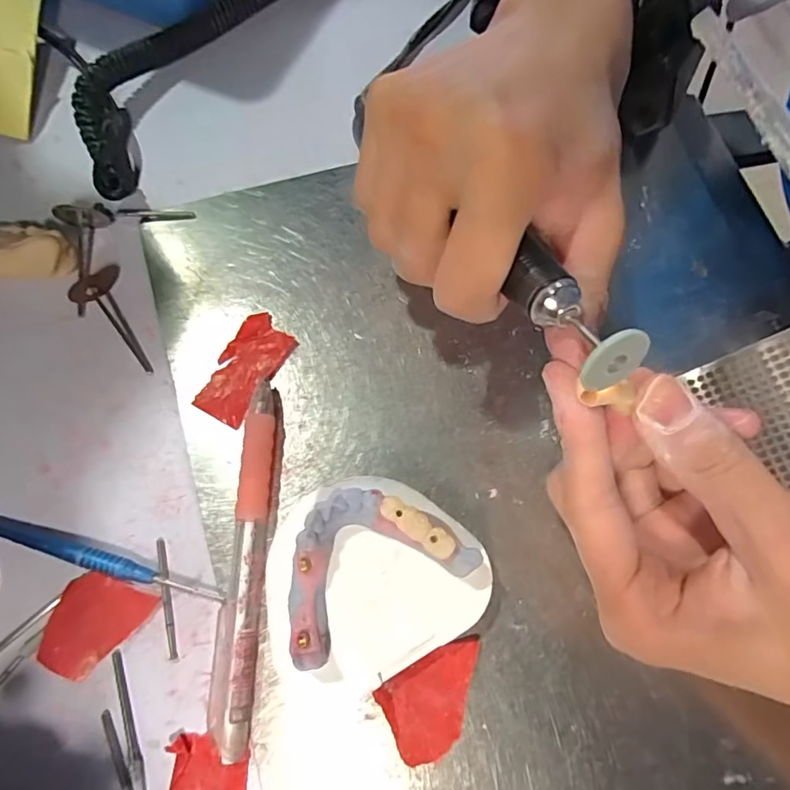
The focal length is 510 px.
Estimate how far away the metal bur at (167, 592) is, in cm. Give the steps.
Opposite edges: (159, 537), (174, 661)
Real size ≈ 4.6 cm
Size in pixels = √((174 − 159)² + (661 − 537)²) = 125 px
Depth = focal length × real size / size in pixels = 510 × 4.6 / 125 = 18.8 cm
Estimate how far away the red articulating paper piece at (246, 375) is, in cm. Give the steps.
Opposite edges: (271, 315), (202, 412)
Real size ≈ 5.0 cm
Size in pixels = √((271 − 202)² + (412 − 315)²) = 119 px
Depth = focal length × real size / size in pixels = 510 × 5.0 / 119 = 21.4 cm
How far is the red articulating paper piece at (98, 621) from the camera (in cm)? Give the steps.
Opposite edges: (43, 667), (128, 583)
Real size ≈ 4.4 cm
Size in pixels = √((128 − 43)² + (667 − 583)²) = 120 px
Depth = focal length × real size / size in pixels = 510 × 4.4 / 120 = 18.7 cm
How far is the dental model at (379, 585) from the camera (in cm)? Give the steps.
Opposite edges: (266, 585), (492, 585)
Real size ≈ 8.0 cm
Size in pixels = 492 − 266 = 226 px
Depth = focal length × real size / size in pixels = 510 × 8.0 / 226 = 18.1 cm
